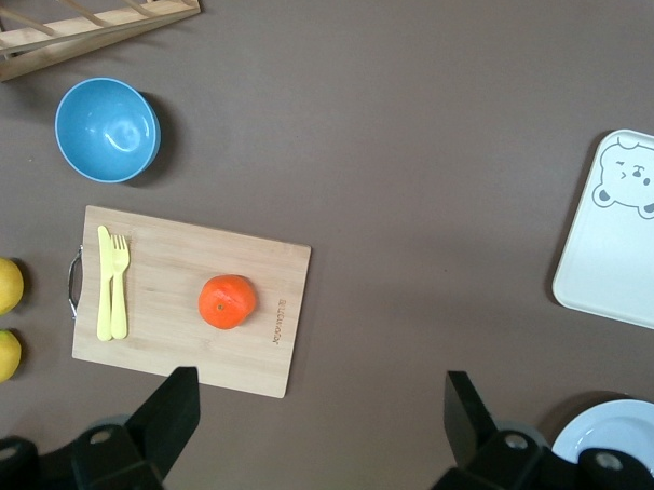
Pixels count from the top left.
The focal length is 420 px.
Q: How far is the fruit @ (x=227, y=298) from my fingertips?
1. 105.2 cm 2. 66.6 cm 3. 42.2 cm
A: 3
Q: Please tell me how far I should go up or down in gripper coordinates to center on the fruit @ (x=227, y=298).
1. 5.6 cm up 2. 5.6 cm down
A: 2
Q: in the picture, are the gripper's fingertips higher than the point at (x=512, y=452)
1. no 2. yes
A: 2
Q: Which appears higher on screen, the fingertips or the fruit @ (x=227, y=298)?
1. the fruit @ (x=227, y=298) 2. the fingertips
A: 1
